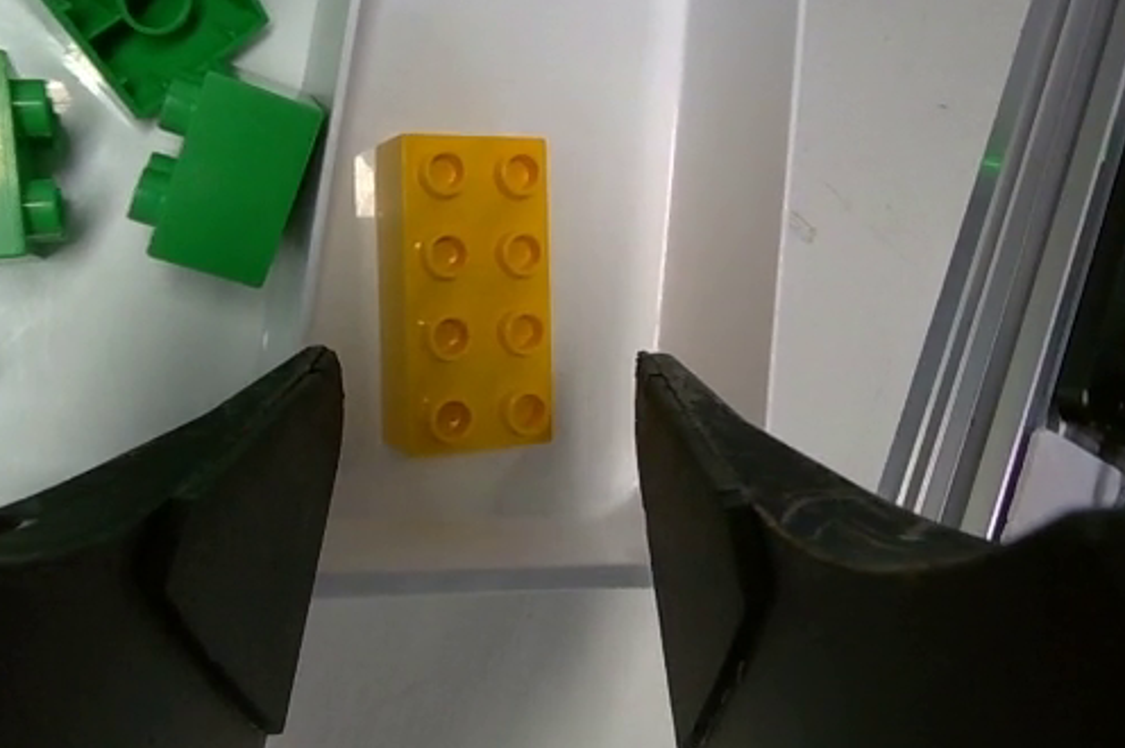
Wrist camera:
Prompt: If I poke the left side of the green brick @ x=218, y=200, as seen in the image, does it move closer to the yellow brick @ x=459, y=196? Format: JSON
Response: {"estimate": "yes"}

Prompt: In an unmirrored copy of the camera image, which side of the yellow brick @ x=459, y=196 would the green brick @ x=218, y=200 appear on: right or left? Format: JSON
Response: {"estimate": "left"}

